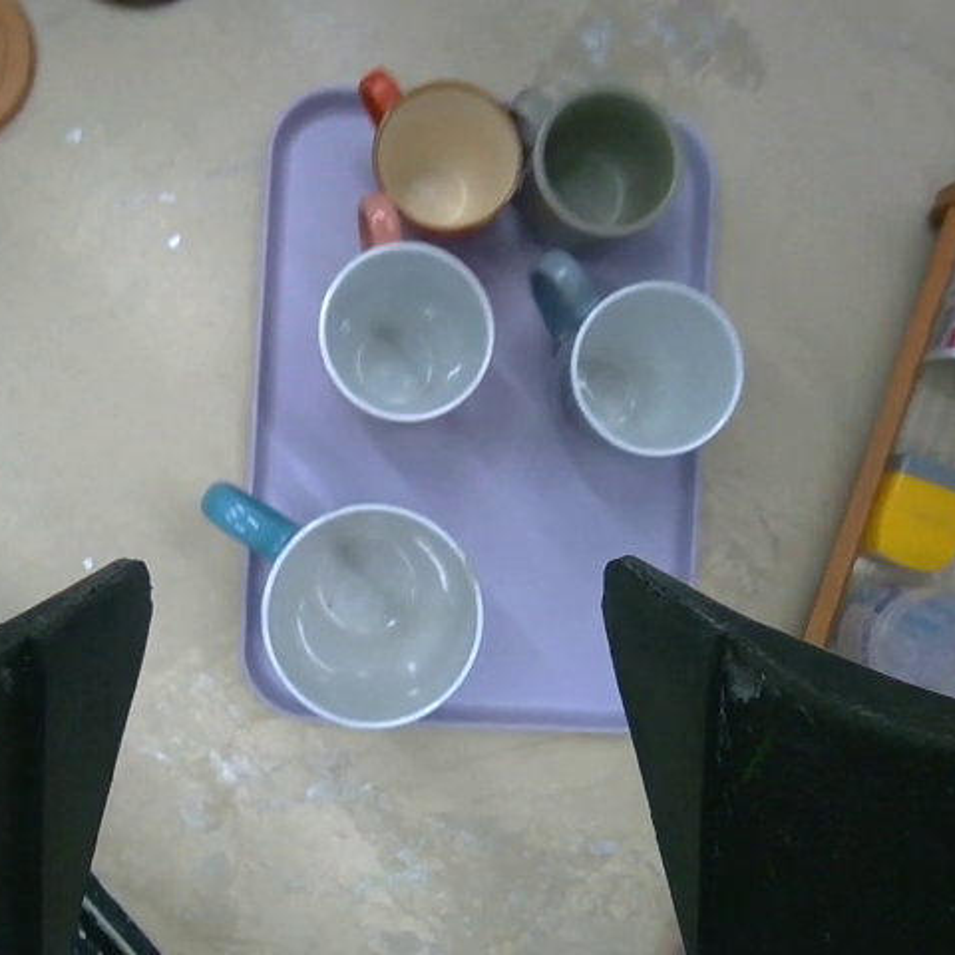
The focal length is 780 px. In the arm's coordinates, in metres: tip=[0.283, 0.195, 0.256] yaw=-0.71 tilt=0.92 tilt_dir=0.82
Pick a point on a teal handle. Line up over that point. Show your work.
Teal handle: at (245, 518)
Spot straight below the gripper: (356, 533)
Error right in the picture ~ -0.043 m
Error up in the picture ~ 0.008 m
Picture right, in the arm's axes = (cos(yaw), sin(yaw)) = (cos(-0.71), sin(-0.71)) = (0.758, -0.652)
Picture up, in the arm's axes = (-sin(yaw), cos(yaw)) = (0.652, 0.758)
Move = error right * picture right + error up * picture up = -0.043 * (0.758, -0.652) + 0.008 * (0.652, 0.758) = (-0.027, 0.034) m
Goal = tip + move = (0.283, 0.195) + (-0.027, 0.034) = (0.256, 0.229) m
Distance to move = sqrt((-0.027)**2 + 0.034**2) = 0.043 m
Lined up to begin with (within 0.02 m)? 0.043 >= 0.02, so no
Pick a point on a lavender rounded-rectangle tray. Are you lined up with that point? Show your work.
Lavender rounded-rectangle tray: at (538, 502)
Spot straight below the gripper: (356, 533)
Error right in the picture ~ 0.092 m
Error up in the picture ~ 0.014 m
Picture right, in the arm's axes = (cos(yaw), sin(yaw)) = (cos(-0.71), sin(-0.71)) = (0.758, -0.652)
Picture up, in the arm's axes = (-sin(yaw), cos(yaw)) = (0.652, 0.758)
Move = error right * picture right + error up * picture up = 0.092 * (0.758, -0.652) + 0.014 * (0.652, 0.758) = (0.079, -0.049) m
Goal = tip + move = (0.283, 0.195) + (0.079, -0.049) = (0.362, 0.146) m
Distance to move = sqrt(0.079**2 + (-0.049)**2) = 0.093 m
Lined up (within 0.02 m)? 0.093 >= 0.02, so no
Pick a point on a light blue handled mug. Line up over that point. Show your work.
Light blue handled mug: at (371, 595)
Spot straight below the gripper: (356, 533)
Error right in the picture ~ 0.007 m
Error up in the picture ~ -0.031 m
Picture right, in the arm's axes = (cos(yaw), sin(yaw)) = (cos(-0.71), sin(-0.71)) = (0.758, -0.652)
Picture up, in the arm's axes = (-sin(yaw), cos(yaw)) = (0.652, 0.758)
Move = error right * picture right + error up * picture up = 0.007 * (0.758, -0.652) + (-0.031) * (0.652, 0.758) = (-0.015, -0.028) m
Goal = tip + move = (0.283, 0.195) + (-0.015, -0.028) = (0.268, 0.167) m
Distance to move = sqrt((-0.015)**2 + (-0.028)**2) = 0.032 m
Lined up to begin with (within 0.02 m)? 0.032 >= 0.02, so no
